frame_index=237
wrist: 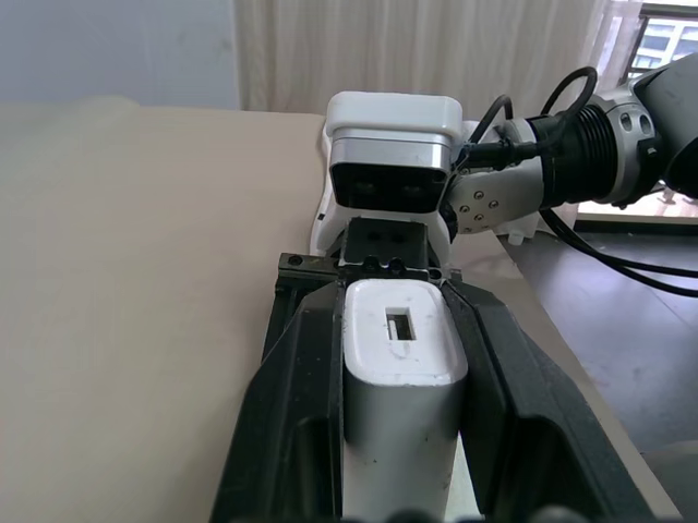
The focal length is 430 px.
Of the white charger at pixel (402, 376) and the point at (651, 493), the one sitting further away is the point at (651, 493).
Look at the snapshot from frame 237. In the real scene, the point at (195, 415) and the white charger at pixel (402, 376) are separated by 152 mm, point to point.
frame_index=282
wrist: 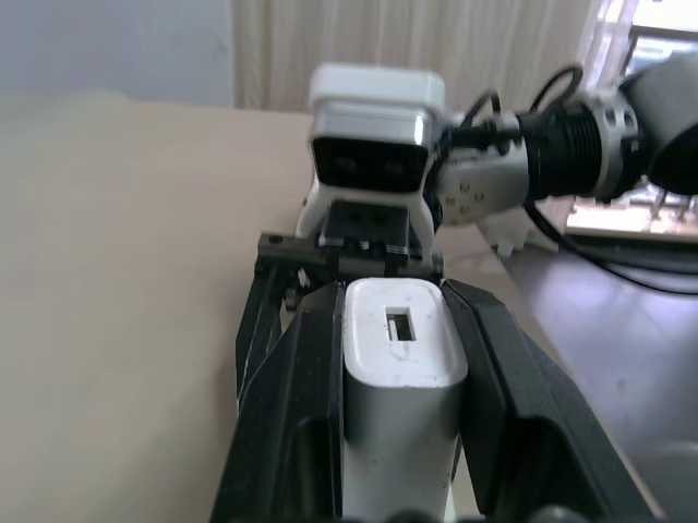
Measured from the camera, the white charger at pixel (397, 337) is 81 mm away.
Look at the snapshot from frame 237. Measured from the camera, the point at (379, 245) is 181 mm away.
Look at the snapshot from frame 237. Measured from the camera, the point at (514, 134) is 253 mm away.
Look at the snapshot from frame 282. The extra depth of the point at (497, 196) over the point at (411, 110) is 123 mm.
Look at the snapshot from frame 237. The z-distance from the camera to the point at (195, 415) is 192 mm.
